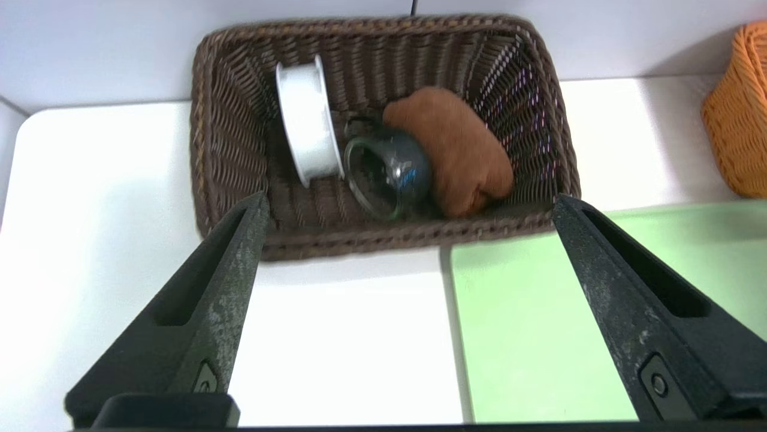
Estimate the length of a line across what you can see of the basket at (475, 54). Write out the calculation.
Actual size ≈ 30.4 cm
Opposite edges: (191, 149), (564, 113)
Apparent size = sqrt((564 - 191)^2 + (149 - 113)^2) = 375 px
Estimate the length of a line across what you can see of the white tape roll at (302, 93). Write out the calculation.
Actual size ≈ 9.5 cm
Opposite edges: (297, 66), (319, 176)
Apparent size = sqrt((319 - 297)^2 + (176 - 66)^2) = 112 px
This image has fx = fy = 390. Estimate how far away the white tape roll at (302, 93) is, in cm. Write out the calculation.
Depth = focal length * actual size / apparent size = 390 * 9.5 / 112 = 33.1 cm
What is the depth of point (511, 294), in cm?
38.0
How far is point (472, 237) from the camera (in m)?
0.297
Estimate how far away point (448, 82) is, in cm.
40.1
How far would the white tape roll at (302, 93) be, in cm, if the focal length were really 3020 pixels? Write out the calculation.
Depth = focal length * actual size / apparent size = 3020 * 9.5 / 112 = 256.2 cm
